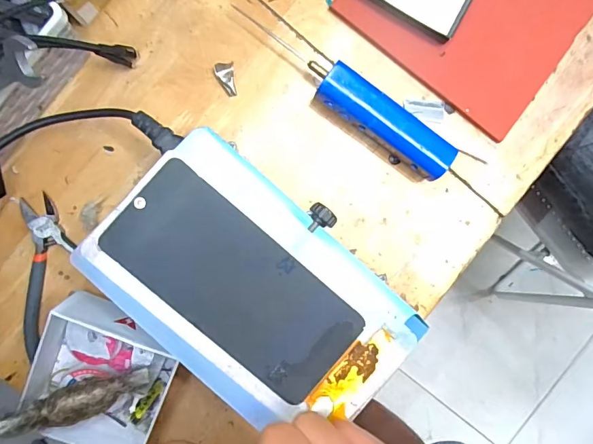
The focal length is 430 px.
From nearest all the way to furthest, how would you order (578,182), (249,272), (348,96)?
(249,272) → (348,96) → (578,182)

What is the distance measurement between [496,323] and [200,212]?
1113mm

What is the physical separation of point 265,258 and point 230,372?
0.071 metres

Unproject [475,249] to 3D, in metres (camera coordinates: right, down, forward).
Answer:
(0.168, 0.026, 0.400)

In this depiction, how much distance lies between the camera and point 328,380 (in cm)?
25.4

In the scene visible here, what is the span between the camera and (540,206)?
70.0 centimetres

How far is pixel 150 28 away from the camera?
35.9cm

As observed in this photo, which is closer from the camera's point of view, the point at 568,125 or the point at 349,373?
the point at 349,373

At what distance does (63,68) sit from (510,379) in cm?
125.0

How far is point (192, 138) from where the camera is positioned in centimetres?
24.8

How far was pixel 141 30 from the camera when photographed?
358 millimetres

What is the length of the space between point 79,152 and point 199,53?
133 mm

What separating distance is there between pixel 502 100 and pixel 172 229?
1.052ft

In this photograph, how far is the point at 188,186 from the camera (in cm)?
24.1

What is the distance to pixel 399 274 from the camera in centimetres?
39.6

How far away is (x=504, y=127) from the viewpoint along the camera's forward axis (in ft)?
1.285

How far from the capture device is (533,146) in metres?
0.401

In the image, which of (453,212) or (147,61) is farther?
(453,212)

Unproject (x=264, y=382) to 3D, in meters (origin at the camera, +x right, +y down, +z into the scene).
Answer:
(-0.019, 0.095, 0.252)

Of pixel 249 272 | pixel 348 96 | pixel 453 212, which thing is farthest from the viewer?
pixel 453 212

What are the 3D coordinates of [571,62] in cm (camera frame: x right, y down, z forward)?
(25.6, -14.9, 39.6)

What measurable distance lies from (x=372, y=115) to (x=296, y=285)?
17.5 centimetres

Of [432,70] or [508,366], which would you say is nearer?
[432,70]
